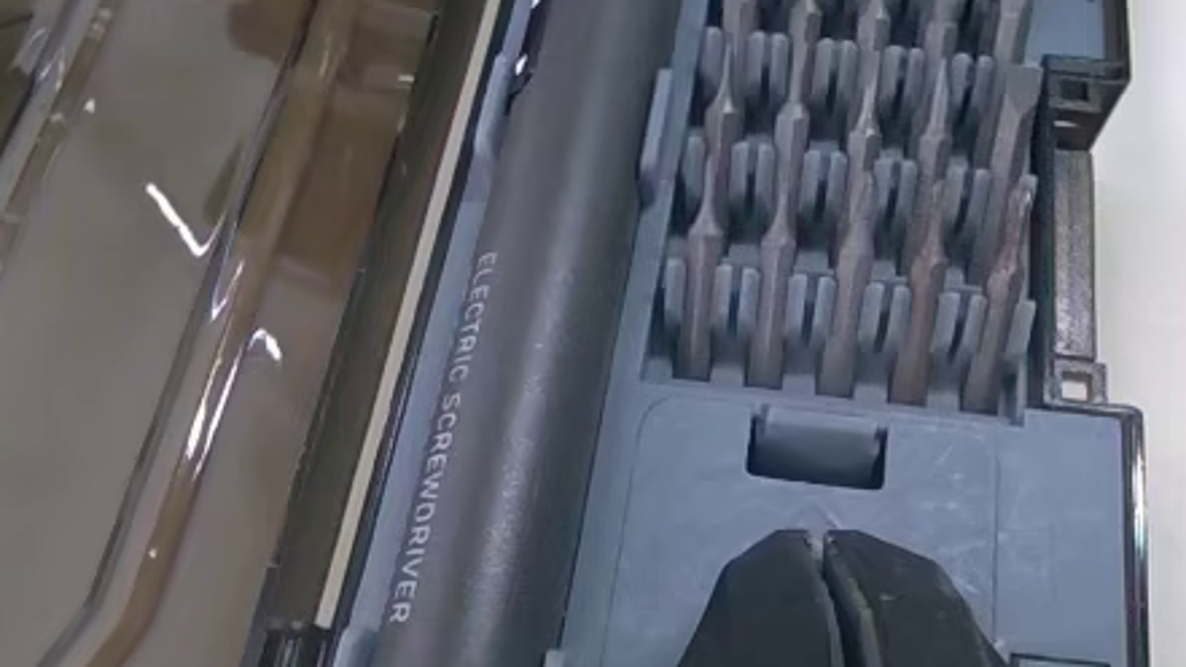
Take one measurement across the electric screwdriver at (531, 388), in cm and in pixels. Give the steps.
True span ≈ 1.5 cm
Edge pixels: (450, 373), (601, 402)
Span in the image = √((601 − 450)² + (402 − 373)²) = 154 px
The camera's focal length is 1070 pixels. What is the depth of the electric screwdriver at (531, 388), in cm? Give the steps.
Distance = focal length × true span ÷ span in the image = 1070 × 1.5 ÷ 154 = 10.4 cm
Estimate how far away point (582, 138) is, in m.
0.115
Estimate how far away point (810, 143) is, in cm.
12.5
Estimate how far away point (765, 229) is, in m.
0.121
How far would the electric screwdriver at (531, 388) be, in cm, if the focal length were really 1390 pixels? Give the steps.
Distance = focal length × true span ÷ span in the image = 1390 × 1.5 ÷ 154 = 13.5 cm
